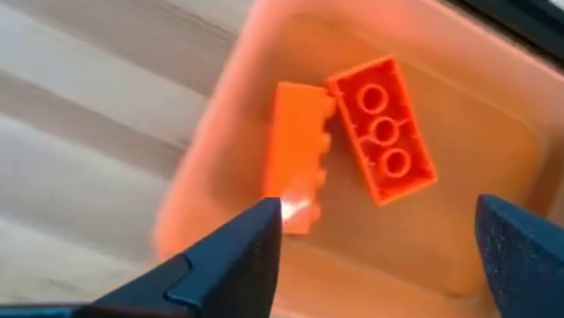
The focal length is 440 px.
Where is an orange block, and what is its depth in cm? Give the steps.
Location: (299, 140)
Opposite edges: (288, 233), (306, 85)
Apparent size = sqrt((306 - 288)^2 + (233 - 85)^2) = 149 px
Real size ≈ 6.4 cm
Depth = focal length * real size / apparent size = 440 * 6.4 / 149 = 18.9 cm
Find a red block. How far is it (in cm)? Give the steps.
Location: (367, 89)
Opposite edges: (358, 66), (409, 192)
Apparent size = sqrt((409 - 358)^2 + (192 - 66)^2) = 136 px
Real size ≈ 6.5 cm
Depth = focal length * real size / apparent size = 440 * 6.5 / 136 = 21.0 cm
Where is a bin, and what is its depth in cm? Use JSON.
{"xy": [531, 142], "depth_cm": 24.9}
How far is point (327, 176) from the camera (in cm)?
22.4
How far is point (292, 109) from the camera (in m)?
0.185
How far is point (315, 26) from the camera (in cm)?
21.4
